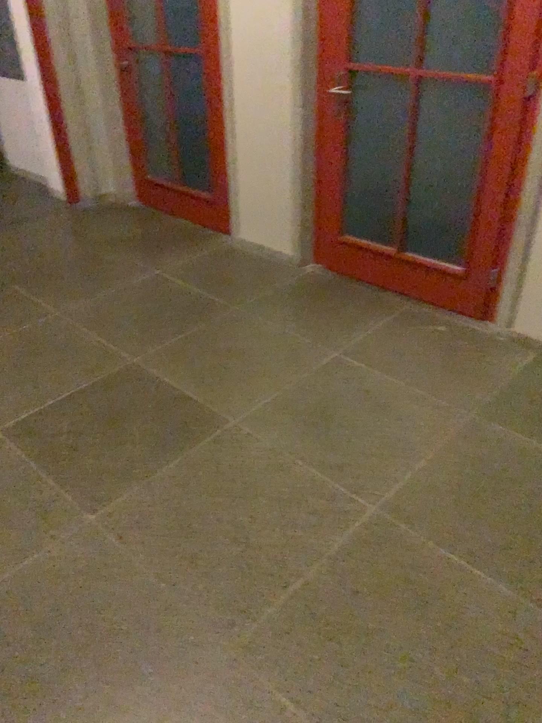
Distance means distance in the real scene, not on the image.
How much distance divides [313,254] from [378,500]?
185cm

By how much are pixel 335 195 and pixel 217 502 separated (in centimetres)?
195

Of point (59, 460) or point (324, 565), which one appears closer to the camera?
point (324, 565)

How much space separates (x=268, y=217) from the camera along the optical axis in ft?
12.0

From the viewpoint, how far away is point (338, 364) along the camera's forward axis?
2775 mm

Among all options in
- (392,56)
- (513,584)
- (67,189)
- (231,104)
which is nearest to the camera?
(513,584)

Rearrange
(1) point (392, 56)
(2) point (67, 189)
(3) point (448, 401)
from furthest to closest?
(2) point (67, 189), (1) point (392, 56), (3) point (448, 401)

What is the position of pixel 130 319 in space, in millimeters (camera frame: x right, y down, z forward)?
(-741, -183, 3184)

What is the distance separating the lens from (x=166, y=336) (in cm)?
303

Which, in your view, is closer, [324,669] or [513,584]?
[324,669]

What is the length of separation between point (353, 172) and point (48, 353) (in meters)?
2.04

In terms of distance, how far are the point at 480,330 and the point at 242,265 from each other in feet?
4.80

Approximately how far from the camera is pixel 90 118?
4391 mm

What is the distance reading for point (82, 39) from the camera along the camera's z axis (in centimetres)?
412

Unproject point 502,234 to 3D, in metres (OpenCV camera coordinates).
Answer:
(1.07, -0.55, 2.78)

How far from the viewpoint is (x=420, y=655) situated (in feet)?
5.28

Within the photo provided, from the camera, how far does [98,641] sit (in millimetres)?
1665

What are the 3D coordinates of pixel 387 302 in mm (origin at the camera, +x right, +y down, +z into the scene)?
(636, -280, 3270)

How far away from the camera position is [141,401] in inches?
102

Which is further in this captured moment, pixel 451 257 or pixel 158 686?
pixel 451 257

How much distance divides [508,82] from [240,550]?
2.15 metres

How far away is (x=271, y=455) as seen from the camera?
2.28 m

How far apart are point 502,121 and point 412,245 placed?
2.70 feet
